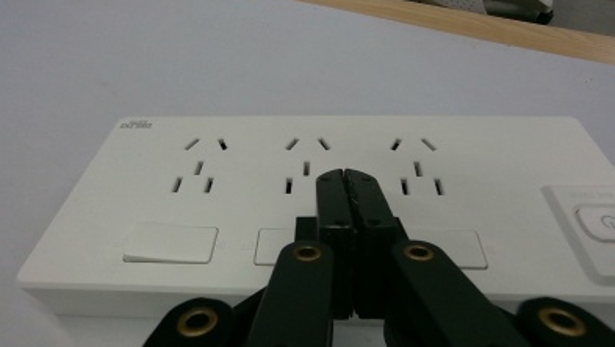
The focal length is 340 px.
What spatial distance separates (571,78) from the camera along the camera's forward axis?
210mm

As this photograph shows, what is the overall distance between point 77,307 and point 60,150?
0.347 feet

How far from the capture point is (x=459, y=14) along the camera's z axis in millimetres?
319

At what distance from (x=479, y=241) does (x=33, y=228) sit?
0.599 feet

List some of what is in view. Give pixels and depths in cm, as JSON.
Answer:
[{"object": "power button", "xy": [607, 222], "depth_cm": 10.9}]

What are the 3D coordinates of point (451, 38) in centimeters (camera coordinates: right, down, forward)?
(10.8, -10.2, 25.3)

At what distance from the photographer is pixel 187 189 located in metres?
0.131

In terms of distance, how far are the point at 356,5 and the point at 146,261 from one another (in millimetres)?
315

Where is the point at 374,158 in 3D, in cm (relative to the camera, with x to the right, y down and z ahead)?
(2.7, -0.6, 13.8)

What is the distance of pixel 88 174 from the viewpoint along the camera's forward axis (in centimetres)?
14.0

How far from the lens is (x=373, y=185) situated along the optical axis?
93mm

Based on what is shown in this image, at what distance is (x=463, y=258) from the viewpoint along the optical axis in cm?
10.5

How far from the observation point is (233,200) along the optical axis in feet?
0.415

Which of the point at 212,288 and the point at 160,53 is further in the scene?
the point at 160,53

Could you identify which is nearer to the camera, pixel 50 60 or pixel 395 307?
pixel 395 307

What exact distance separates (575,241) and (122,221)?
154mm

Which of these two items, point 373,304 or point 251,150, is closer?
point 373,304

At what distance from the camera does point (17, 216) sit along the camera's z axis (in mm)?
157
